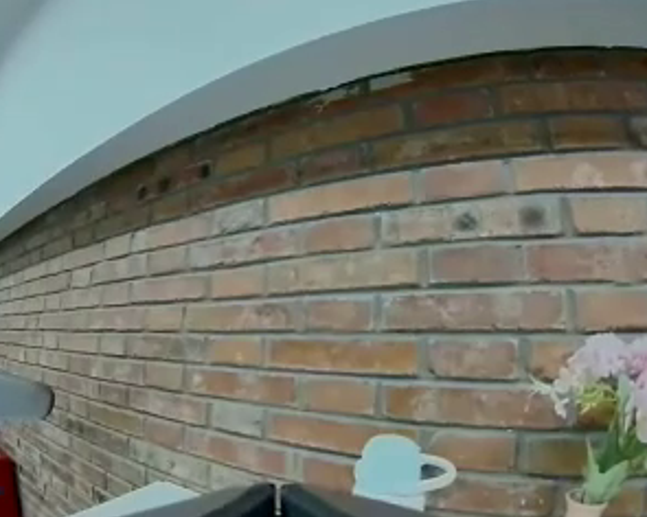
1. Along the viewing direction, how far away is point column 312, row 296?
47.9 centimetres
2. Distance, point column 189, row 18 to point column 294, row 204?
40.1 centimetres
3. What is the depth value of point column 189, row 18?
51.7 centimetres
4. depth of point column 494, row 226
40.4 centimetres
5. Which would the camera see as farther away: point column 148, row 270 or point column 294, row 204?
point column 148, row 270
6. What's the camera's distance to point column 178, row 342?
56.1 centimetres
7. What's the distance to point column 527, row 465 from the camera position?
32.4 centimetres
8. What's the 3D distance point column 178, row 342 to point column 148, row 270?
17.8 centimetres
